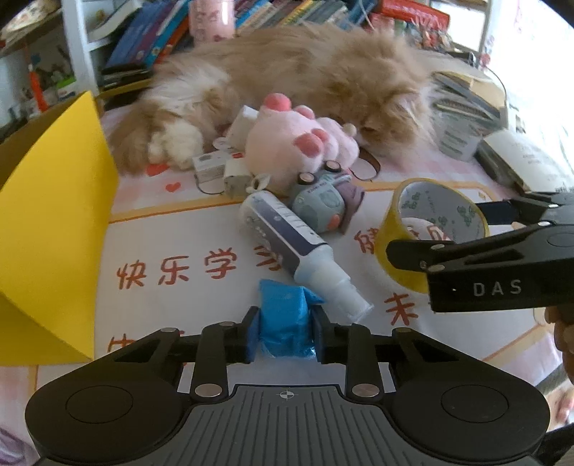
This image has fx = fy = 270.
The answer for where the tape roll is vertically in the image relative to the pink plush paw is down.
Since the crumpled blue plastic packet won't move, the tape roll must go to the left in the image to meet it.
The white spray bottle, when compared with the tape roll in the photo, sits on the left.
Judged by distance to the camera, the fluffy cat versus the crumpled blue plastic packet is farther.
Pushing the fluffy cat to the grey toy car moves it, in depth from the camera, closer
The answer for where the tape roll is vertically in the image relative to the grey toy car is down.
